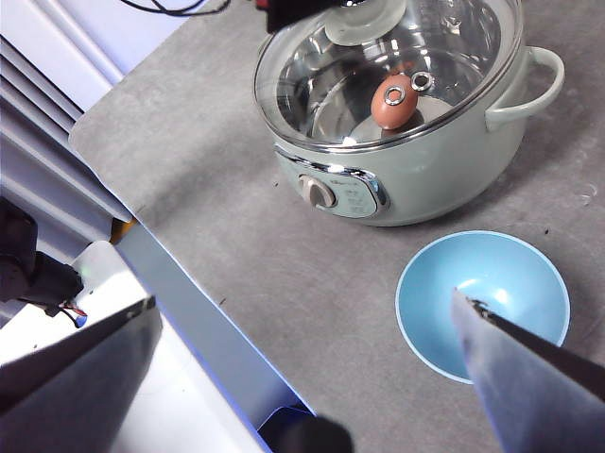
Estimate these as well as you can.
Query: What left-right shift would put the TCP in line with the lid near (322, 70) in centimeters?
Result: The horizontal offset in the image from the tool tip to the lid near (322, 70) is 1.5 centimetres to the right.
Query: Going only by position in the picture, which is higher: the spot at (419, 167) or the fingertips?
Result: In the picture, the spot at (419, 167) appears higher than the fingertips.
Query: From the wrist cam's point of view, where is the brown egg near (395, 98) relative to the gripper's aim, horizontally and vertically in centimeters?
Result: The gripper is lined up with the brown egg near (395, 98) once it moves 8.2 centimetres to the right and 3.8 centimetres up.
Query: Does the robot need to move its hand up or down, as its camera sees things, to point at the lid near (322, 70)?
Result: To point straight at the lid near (322, 70), the robot's hand shifts in its camera picture up.
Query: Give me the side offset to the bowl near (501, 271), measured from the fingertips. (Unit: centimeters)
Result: The off-center distance of the bowl near (501, 271) from the gripper centerline is 15.9 centimetres to the right.
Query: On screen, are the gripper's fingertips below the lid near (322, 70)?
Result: Yes.
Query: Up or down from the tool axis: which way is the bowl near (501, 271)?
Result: In the gripper's frame, pointing straight at the bowl near (501, 271) requires the gripper to move down.
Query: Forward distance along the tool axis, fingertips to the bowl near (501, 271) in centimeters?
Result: The fingertips would come level with the bowl near (501, 271) after a forward move of 20.0 centimetres.
